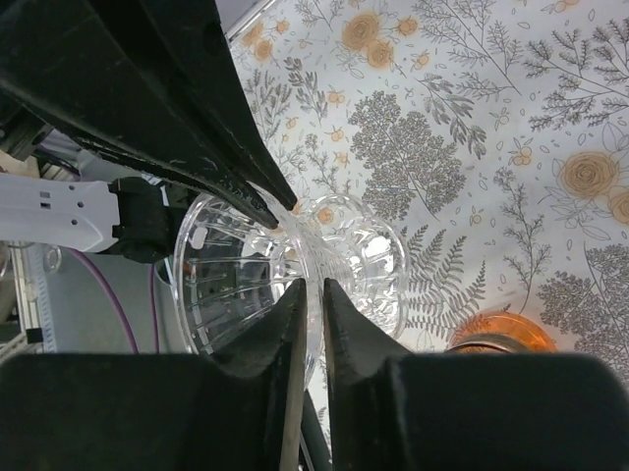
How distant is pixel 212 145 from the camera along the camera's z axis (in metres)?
0.122

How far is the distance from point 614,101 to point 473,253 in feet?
0.545

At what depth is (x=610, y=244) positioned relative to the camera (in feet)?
0.999

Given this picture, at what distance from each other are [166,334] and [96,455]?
1.895 feet

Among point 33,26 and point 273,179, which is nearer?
point 33,26

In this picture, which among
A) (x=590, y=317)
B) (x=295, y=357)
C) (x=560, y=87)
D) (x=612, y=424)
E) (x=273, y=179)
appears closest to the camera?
(x=612, y=424)

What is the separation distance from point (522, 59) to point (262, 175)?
32.5 centimetres

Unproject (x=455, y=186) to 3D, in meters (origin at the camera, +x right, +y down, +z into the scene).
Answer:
(0.132, -0.051, 0.369)

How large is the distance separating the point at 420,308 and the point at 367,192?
0.133 m

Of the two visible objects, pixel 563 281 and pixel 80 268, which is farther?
pixel 80 268

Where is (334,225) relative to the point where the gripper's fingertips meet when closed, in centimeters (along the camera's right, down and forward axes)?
(2.0, -3.5, 27.7)

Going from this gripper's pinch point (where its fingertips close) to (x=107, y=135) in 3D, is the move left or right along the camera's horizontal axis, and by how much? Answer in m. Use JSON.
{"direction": "left", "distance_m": 0.049}

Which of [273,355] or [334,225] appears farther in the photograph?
[334,225]

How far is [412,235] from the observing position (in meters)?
0.387

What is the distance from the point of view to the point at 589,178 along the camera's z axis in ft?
1.034

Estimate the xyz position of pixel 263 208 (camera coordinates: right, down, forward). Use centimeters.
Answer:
(-2.1, -1.2, 14.9)

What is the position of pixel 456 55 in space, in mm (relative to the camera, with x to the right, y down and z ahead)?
(137, -183, 378)

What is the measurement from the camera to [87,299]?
662mm

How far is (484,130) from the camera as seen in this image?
0.360 metres

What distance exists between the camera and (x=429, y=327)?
0.371m

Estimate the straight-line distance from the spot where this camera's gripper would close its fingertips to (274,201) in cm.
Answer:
4.0

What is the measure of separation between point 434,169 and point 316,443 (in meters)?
0.321

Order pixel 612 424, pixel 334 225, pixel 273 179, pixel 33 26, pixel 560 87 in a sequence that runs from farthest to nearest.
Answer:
pixel 334 225 > pixel 560 87 > pixel 273 179 > pixel 33 26 > pixel 612 424

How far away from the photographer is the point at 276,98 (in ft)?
1.606

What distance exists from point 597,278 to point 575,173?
0.290 ft

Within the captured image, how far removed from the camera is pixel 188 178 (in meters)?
0.151

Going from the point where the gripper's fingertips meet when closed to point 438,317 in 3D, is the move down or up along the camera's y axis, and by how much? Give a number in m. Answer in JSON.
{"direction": "down", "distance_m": 0.055}
